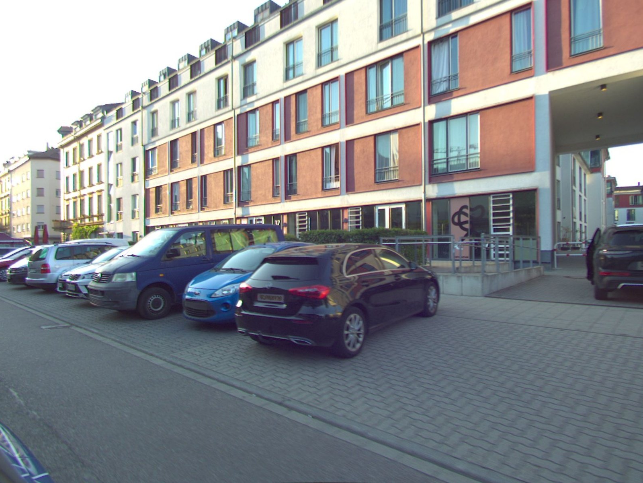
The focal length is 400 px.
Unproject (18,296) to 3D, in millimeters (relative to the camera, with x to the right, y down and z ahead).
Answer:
(-9754, 1703, 13042)

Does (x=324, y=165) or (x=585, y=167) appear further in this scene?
(x=585, y=167)

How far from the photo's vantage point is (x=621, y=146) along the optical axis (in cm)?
2296

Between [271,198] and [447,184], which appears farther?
[271,198]

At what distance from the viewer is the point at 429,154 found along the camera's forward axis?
706 inches

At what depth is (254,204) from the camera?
87.2ft

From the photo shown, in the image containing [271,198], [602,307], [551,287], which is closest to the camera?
[602,307]

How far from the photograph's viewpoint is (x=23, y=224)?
70.1 m

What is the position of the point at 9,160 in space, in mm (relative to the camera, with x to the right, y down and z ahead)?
(-60676, -15334, 78769)

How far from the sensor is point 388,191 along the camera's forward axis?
19.5m

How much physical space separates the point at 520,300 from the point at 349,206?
13.0 m

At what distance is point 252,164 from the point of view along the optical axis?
1052 inches

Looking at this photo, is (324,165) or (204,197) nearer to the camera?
(324,165)

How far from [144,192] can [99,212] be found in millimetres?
12655

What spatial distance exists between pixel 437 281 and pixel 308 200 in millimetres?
16249

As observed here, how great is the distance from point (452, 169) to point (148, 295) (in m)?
13.7

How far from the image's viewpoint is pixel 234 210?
92.2ft

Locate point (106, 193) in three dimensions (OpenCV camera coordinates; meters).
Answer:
(-23.57, -5.11, 44.29)

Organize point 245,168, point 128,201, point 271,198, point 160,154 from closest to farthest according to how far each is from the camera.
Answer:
1. point 271,198
2. point 245,168
3. point 160,154
4. point 128,201

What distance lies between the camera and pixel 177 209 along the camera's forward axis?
3395 cm

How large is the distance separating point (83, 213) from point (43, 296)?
43.5 meters

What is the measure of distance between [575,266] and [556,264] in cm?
105

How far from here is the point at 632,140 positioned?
2201 cm
